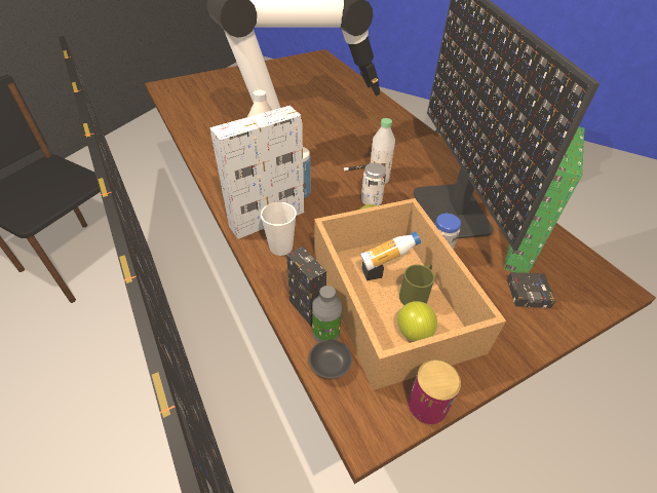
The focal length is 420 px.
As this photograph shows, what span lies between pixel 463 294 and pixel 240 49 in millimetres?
769

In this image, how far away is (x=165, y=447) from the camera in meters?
1.569

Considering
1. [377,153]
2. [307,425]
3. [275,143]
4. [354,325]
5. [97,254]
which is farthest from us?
[97,254]

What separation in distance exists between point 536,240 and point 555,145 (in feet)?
0.944

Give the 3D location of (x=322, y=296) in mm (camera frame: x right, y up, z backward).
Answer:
(-11, -94, -805)

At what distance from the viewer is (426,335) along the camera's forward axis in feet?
2.789

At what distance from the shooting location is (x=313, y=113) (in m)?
1.573

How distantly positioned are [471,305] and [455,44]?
661 mm

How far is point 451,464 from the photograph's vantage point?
1550 millimetres

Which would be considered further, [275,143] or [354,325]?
[275,143]

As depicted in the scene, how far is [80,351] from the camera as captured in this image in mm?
1833

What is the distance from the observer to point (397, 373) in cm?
80.5

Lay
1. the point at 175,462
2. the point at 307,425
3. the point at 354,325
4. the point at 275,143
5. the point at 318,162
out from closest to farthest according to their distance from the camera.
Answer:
the point at 175,462 < the point at 354,325 < the point at 275,143 < the point at 318,162 < the point at 307,425

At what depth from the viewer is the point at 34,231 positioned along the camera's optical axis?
1705 millimetres

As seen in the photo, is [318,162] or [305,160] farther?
[318,162]

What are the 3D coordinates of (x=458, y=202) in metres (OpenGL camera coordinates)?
(0.356, 0.120, -1.163)

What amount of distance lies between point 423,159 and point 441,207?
252 mm

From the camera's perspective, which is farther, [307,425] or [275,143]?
[307,425]

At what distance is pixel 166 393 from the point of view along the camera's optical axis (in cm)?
59.3

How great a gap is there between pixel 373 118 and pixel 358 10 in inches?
19.93

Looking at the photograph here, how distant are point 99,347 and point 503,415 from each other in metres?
1.717

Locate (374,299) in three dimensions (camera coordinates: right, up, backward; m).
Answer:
(0.105, -0.121, -0.974)

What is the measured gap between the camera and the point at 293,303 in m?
0.953
